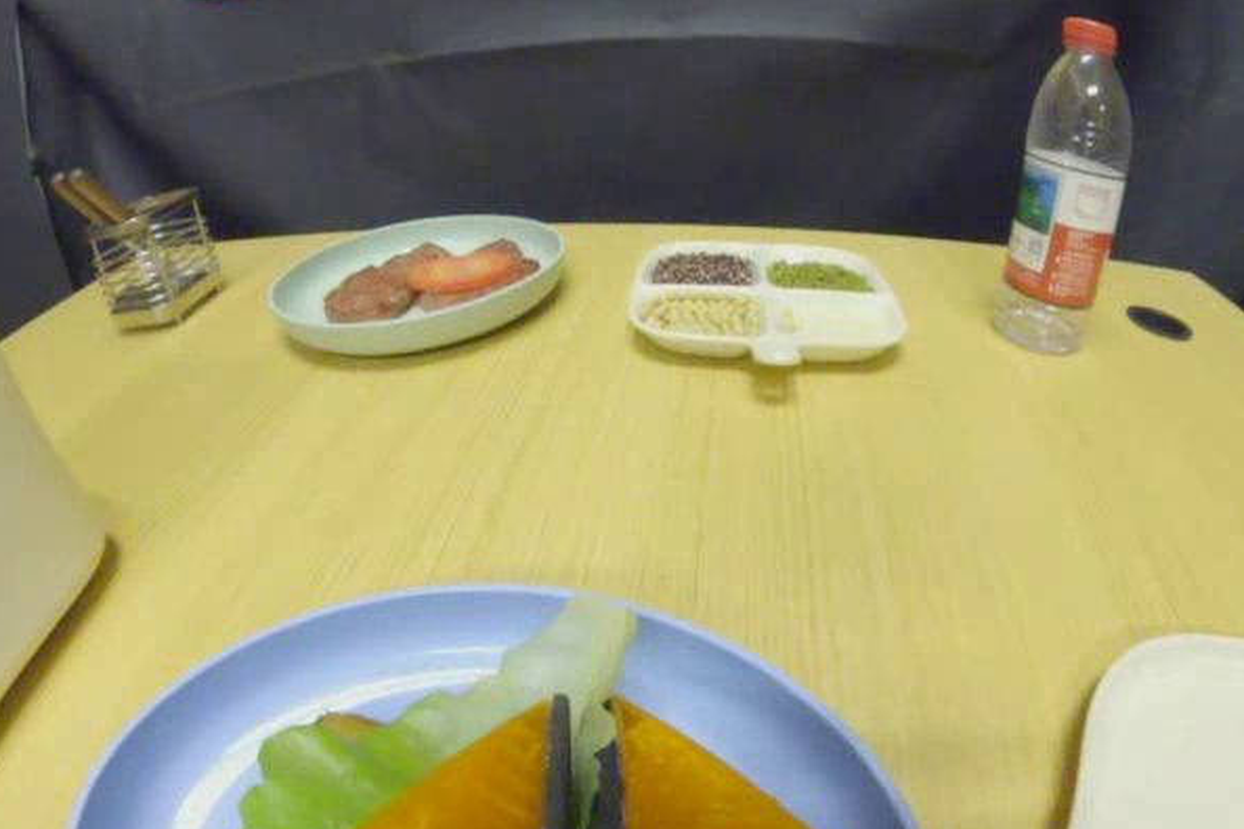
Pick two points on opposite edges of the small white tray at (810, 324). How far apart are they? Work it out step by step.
Physical size: about 17.0 cm
Edge pixels: (630, 298), (901, 310)
Apparent size = sqrt((901 - 630)^2 + (310 - 298)^2) = 271 px
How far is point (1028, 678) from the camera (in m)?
0.17
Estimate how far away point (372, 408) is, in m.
0.34
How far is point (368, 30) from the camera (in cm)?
59.0
